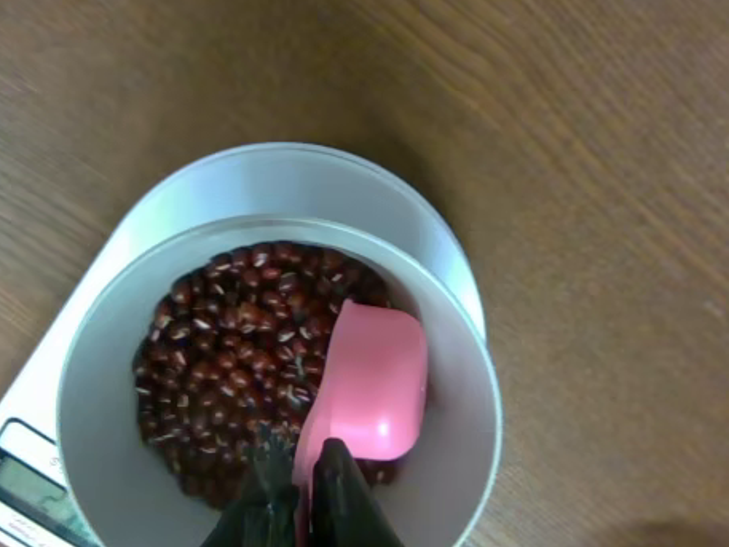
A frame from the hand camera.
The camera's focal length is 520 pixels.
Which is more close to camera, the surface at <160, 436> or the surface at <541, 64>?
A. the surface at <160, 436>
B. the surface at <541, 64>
A
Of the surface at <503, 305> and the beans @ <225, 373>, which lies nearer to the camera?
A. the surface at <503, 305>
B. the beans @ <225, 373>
B
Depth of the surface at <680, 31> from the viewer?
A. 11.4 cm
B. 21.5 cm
B
